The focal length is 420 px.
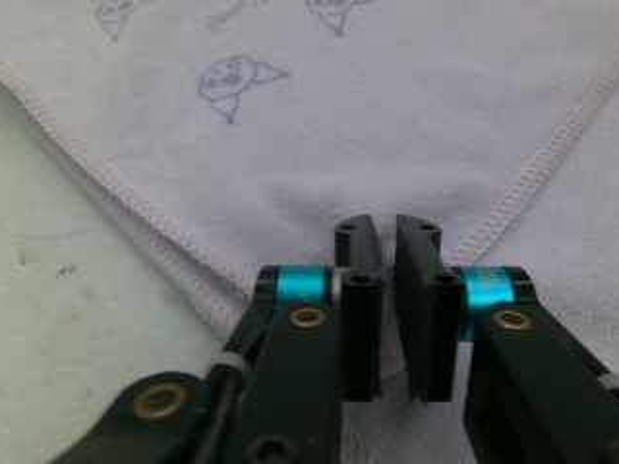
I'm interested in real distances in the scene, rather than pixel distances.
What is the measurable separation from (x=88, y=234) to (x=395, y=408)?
100 millimetres

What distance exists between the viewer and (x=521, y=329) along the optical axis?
0.065 meters

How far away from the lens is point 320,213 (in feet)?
0.347

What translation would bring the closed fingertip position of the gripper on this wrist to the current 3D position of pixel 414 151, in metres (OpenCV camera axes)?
(0.012, -0.031, 0.006)

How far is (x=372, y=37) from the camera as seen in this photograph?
0.150 m

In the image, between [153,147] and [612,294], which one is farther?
[153,147]

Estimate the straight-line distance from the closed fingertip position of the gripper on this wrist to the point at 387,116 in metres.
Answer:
0.046

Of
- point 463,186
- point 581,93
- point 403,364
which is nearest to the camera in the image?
point 403,364

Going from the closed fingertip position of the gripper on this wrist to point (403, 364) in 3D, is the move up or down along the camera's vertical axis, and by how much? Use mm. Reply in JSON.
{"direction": "down", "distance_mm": 21}

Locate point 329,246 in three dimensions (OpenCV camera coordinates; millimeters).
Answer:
(5, 4, 102)

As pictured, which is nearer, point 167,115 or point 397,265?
point 397,265

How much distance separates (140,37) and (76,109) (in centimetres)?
3.6

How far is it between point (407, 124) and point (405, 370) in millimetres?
73

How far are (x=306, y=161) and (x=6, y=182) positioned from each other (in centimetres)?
9.7

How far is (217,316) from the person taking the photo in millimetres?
97

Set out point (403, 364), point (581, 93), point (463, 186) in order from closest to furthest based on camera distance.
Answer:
point (403, 364), point (463, 186), point (581, 93)

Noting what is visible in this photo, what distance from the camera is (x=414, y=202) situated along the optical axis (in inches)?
4.21

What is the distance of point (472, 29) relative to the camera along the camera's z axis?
15.0 cm

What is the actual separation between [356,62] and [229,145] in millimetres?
56

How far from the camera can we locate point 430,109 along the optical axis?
129 millimetres

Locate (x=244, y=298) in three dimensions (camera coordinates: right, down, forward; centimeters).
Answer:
(-1.4, 1.5, 9.6)

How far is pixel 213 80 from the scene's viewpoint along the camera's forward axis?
5.49 inches

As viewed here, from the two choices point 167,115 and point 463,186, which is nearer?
point 463,186

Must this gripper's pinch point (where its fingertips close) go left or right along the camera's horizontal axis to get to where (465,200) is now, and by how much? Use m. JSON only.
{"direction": "right", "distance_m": 0.022}

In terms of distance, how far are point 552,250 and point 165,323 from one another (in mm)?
100

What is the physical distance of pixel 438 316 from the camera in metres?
0.075

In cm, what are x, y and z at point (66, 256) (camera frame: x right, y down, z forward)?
(-6.9, 0.7, 12.6)
